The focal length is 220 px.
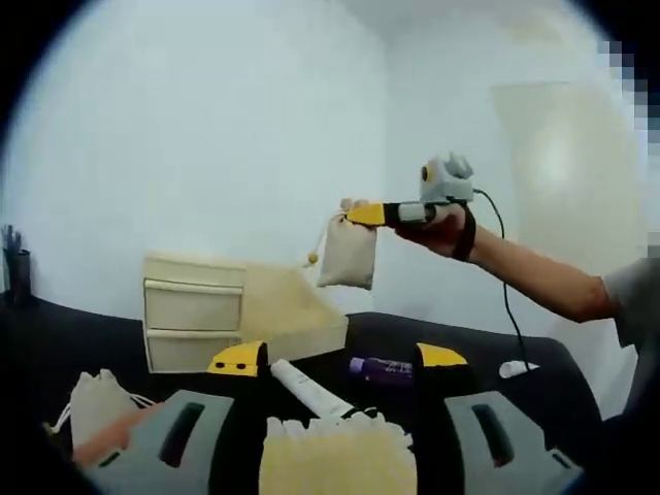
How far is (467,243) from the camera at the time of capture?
10.36 inches

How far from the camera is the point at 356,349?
39.9 centimetres

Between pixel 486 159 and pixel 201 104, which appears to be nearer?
pixel 201 104

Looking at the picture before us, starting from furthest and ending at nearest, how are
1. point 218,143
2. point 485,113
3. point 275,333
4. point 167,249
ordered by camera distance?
point 485,113, point 218,143, point 167,249, point 275,333

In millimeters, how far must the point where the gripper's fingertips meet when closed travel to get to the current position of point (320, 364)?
235

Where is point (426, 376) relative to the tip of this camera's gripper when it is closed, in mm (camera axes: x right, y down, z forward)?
(40, 3, -52)

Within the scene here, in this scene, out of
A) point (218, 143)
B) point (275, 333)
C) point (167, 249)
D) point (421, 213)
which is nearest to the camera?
point (421, 213)

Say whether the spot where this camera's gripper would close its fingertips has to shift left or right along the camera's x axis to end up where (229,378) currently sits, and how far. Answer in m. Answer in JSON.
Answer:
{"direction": "left", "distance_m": 0.041}

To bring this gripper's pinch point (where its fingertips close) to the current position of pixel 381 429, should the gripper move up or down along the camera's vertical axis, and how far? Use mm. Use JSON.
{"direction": "down", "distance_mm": 109}

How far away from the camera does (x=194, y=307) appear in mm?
214

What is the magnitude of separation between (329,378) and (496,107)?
94.6 centimetres

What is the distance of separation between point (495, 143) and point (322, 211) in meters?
0.64

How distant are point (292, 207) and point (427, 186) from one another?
36.8cm

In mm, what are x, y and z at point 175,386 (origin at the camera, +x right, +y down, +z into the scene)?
(-182, 159, 161)

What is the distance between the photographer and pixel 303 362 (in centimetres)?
31.6

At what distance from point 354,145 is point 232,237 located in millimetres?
529

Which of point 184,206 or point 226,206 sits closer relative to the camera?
point 184,206

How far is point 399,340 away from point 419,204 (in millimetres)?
351

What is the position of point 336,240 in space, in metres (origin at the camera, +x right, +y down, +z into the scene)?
(0.003, -0.008, 0.270)

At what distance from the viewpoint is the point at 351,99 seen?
2.315 feet

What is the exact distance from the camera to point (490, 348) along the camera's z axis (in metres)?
0.37

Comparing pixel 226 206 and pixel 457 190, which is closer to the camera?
pixel 457 190

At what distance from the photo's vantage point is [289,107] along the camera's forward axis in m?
0.53

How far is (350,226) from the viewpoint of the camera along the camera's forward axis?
27.1cm

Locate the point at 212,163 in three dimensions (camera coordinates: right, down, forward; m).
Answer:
(-0.269, -0.185, 0.404)

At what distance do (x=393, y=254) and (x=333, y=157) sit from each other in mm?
409

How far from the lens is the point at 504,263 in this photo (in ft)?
0.81
